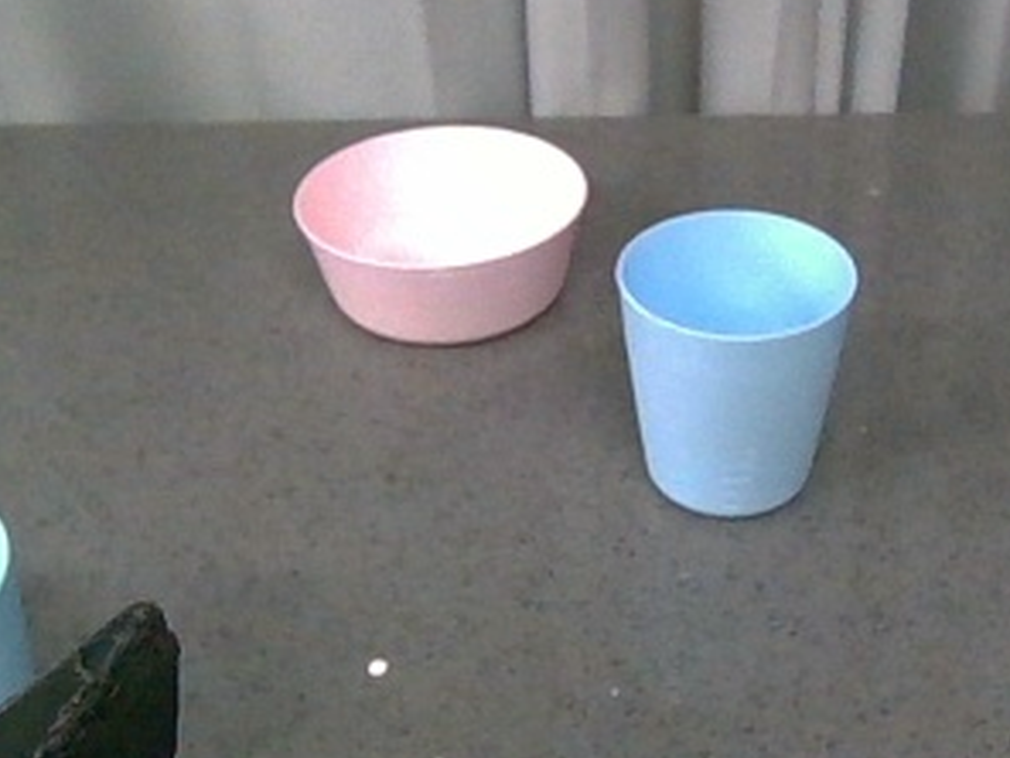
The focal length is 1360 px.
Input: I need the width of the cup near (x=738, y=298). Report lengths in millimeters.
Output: Roughly 65 millimeters
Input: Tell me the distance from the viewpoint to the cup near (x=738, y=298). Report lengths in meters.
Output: Roughly 0.473 meters
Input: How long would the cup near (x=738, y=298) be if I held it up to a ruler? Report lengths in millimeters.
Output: Roughly 103 millimeters
